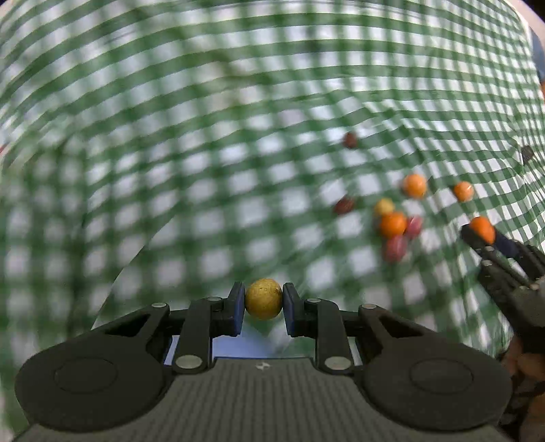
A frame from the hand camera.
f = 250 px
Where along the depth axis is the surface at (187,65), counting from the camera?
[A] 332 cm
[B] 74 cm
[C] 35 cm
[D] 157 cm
C
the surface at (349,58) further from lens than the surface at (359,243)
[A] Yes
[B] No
A
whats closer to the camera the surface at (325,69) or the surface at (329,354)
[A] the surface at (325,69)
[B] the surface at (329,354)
B
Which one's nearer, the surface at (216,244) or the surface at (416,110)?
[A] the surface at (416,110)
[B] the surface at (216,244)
B
